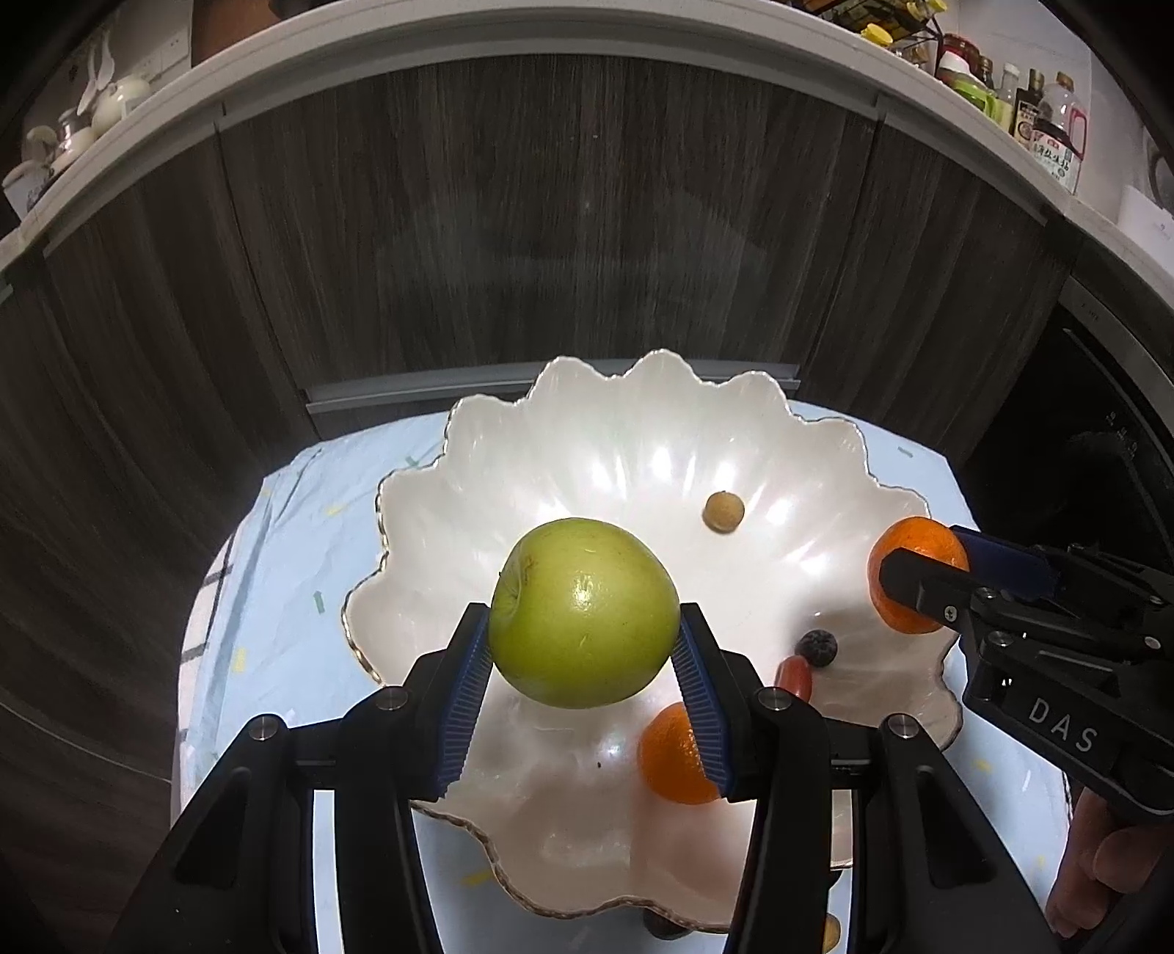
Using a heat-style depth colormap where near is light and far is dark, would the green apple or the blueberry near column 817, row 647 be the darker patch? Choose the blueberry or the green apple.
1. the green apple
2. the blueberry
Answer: 2
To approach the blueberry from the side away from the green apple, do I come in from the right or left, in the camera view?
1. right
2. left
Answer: 1
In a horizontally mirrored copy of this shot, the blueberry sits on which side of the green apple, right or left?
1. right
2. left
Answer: 2
